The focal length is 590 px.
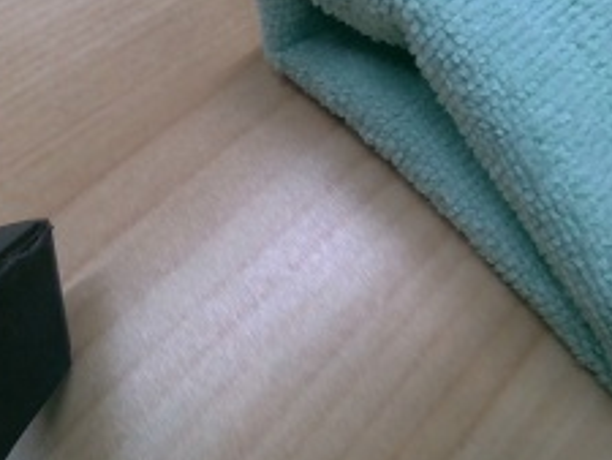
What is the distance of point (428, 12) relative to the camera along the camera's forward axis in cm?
8.5

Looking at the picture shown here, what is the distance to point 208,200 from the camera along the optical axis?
10.9 centimetres

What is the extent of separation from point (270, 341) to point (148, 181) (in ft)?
0.12

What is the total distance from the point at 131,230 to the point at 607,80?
0.270 ft

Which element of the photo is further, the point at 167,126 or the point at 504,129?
the point at 167,126

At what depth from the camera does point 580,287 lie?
85 mm

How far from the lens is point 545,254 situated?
0.09 m

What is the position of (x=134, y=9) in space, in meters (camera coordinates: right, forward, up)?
(-0.036, 0.127, 0.047)

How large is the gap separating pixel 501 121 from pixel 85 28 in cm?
8.8

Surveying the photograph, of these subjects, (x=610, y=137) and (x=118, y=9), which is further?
(x=118, y=9)

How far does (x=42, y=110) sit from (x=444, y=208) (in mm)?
79

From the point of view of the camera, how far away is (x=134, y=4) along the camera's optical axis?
127mm

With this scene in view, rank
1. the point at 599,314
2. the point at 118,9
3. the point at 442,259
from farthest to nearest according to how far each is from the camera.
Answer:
1. the point at 118,9
2. the point at 442,259
3. the point at 599,314

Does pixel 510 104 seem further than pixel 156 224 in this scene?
No

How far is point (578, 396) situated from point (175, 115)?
8.9 centimetres

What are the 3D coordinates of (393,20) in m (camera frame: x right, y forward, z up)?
(0.013, 0.089, 0.031)

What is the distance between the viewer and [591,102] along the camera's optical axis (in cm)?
8.9

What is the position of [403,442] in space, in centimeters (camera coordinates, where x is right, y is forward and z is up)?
(1.6, 9.2, -3.4)

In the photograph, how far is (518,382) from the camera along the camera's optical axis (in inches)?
3.82

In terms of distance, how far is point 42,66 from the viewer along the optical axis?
120 mm

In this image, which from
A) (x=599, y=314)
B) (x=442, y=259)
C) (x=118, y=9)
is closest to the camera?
(x=599, y=314)

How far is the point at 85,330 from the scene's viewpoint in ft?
0.32
